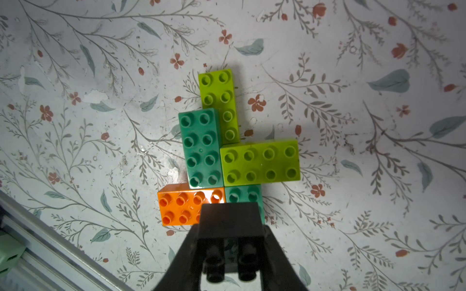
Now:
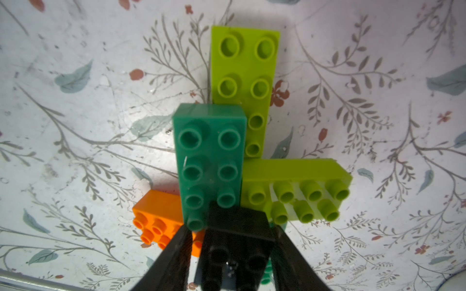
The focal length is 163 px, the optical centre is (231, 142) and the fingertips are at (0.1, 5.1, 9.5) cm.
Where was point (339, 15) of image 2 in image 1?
[287, 55]
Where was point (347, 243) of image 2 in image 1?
[365, 257]
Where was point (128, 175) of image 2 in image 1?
[165, 164]
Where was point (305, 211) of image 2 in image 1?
[268, 168]
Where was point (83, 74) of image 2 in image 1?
[153, 101]
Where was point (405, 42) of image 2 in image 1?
[337, 62]
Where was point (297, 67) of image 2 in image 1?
[268, 85]
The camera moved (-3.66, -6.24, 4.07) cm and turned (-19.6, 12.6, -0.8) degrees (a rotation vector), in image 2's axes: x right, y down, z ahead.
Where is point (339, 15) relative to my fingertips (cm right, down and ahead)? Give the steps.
In image 1: (287, 55)
Lens distortion: small
Without the rotation = (287, 55) rotated by (19.6, -12.6, 0.8) degrees = (261, -27)
Parallax in x = 261 - 339 = -78 px
Pixels from centre = 261 - 231 = 30 px
Depth = (focal length * move right - pixels from centre * move ahead) / parallax = (163 * (-3.66) - 30 * 4.07) / (-78) = (-596.58 - 122.1) / (-78) = -718.68 / (-78) = 9.2 cm
Right of the camera ~ 6.2 cm
Down from the camera ~ -6.7 cm
Offset = (right, down, depth) - fingertips = (6.2, -6.7, 9.2) - (0.1, 5.1, 9.5) = (6.1, -11.8, -0.3) cm
Is that point where the fingertips would close? no
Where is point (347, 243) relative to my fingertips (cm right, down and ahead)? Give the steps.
In image 1: (365, 257)
Lens distortion: small
Without the rotation = (365, 257) rotated by (19.6, -12.6, 0.8) degrees = (299, 180)
Parallax in y = 180 - 243 = -63 px
Pixels from centre = 180 - 142 = 38 px
Depth = (focal length * move down - pixels from centre * move ahead) / parallax = (163 * (-6.24) - 38 * 4.07) / (-63) = (-1017.12 - 154.66) / (-63) = -1171.78 / (-63) = 18.6 cm
Right of the camera ~ 13.3 cm
Down from the camera ~ 10.8 cm
Offset = (right, down, depth) - fingertips = (13.3, 10.8, 18.6) - (0.1, 5.1, 9.5) = (13.2, 5.7, 9.1) cm
Is that point where the fingertips would close? no
